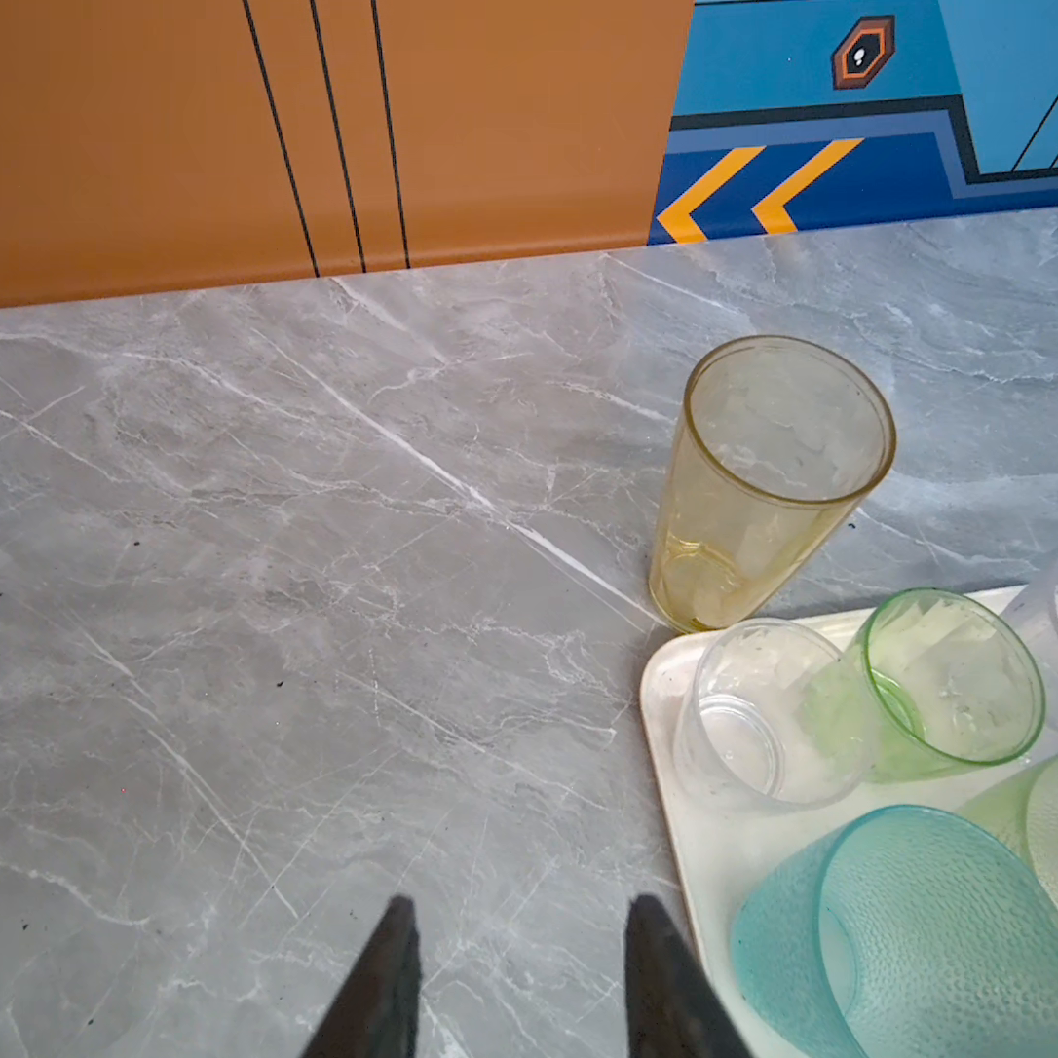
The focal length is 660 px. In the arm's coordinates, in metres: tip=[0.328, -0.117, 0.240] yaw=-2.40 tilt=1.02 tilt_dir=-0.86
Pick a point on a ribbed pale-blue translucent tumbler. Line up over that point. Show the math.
Ribbed pale-blue translucent tumbler: at (902, 948)
Where the gripper would land: (498, 980)
Error right in the image ~ 0.118 m
Error up in the image ~ 0.004 m
Image right, in the arm's axes = (cos(yaw), sin(yaw)) = (cos(-2.40), sin(-2.40)) = (-0.737, -0.675)
Image up, in the arm's axes = (-sin(yaw), cos(yaw)) = (0.675, -0.737)
Move = error right * image right + error up * image up = 0.118 * (-0.737, -0.675) + 0.004 * (0.675, -0.737) = (-0.084, -0.083) m
Goal = tip + move = (0.328, -0.117) + (-0.084, -0.083) = (0.244, -0.200) m
Length of the move = sqrt((-0.084)**2 + (-0.083)**2) = 0.118 m
Lined up before the move (within 0.02 m)? 0.118 >= 0.02, so no
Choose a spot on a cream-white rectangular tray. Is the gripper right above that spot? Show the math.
Cream-white rectangular tray: at (727, 847)
Where the gripper would land: (498, 980)
Error right in the image ~ 0.108 m
Error up in the image ~ 0.050 m
Image right, in the arm's axes = (cos(yaw), sin(yaw)) = (cos(-2.40), sin(-2.40)) = (-0.737, -0.675)
Image up, in the arm's axes = (-sin(yaw), cos(yaw)) = (0.675, -0.737)
Move = error right * image right + error up * image up = 0.108 * (-0.737, -0.675) + 0.050 * (0.675, -0.737) = (-0.046, -0.110) m
Goal = tip + move = (0.328, -0.117) + (-0.046, -0.110) = (0.282, -0.227) m
Length of the move = sqrt((-0.046)**2 + (-0.110)**2) = 0.119 m
Lined up (within 0.02 m)? 0.119 >= 0.02, so no
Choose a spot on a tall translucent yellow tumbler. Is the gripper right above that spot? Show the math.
Tall translucent yellow tumbler: at (727, 510)
Where the gripper would land: (498, 980)
Error right in the image ~ 0.087 m
Error up in the image ~ 0.145 m
Image right, in the arm's axes = (cos(yaw), sin(yaw)) = (cos(-2.40), sin(-2.40)) = (-0.737, -0.675)
Image up, in the arm's axes = (-sin(yaw), cos(yaw)) = (0.675, -0.737)
Move = error right * image right + error up * image up = 0.087 * (-0.737, -0.675) + 0.145 * (0.675, -0.737) = (0.034, -0.166) m
Goal = tip + move = (0.328, -0.117) + (0.034, -0.166) = (0.362, -0.283) m
Length of the move = sqrt(0.034**2 + (-0.166)**2) = 0.169 m
Lined up (within 0.02 m)? 0.169 >= 0.02, so no
